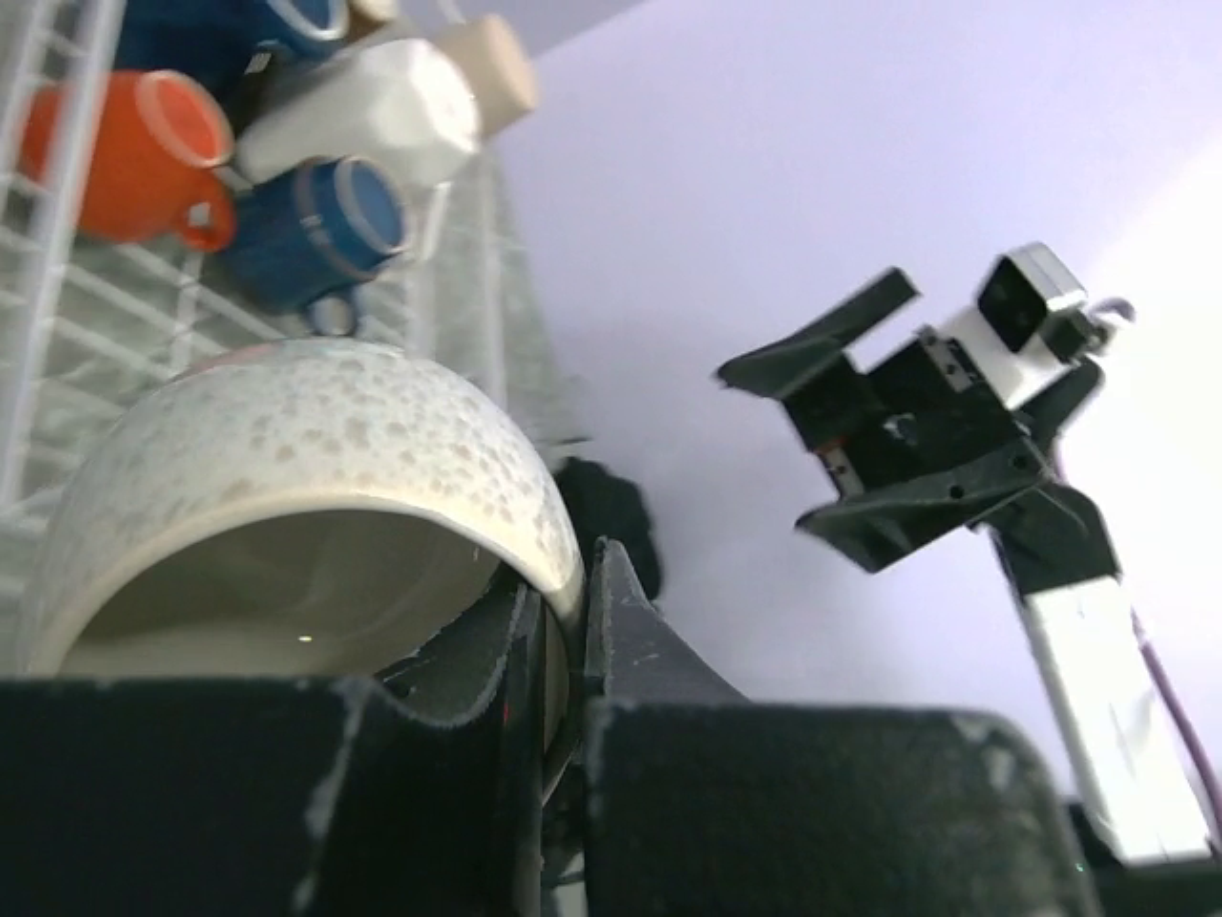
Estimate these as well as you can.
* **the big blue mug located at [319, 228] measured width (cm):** 7
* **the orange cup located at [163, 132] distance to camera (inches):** 11
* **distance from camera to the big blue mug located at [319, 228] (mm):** 349
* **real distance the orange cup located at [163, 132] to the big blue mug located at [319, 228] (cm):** 7
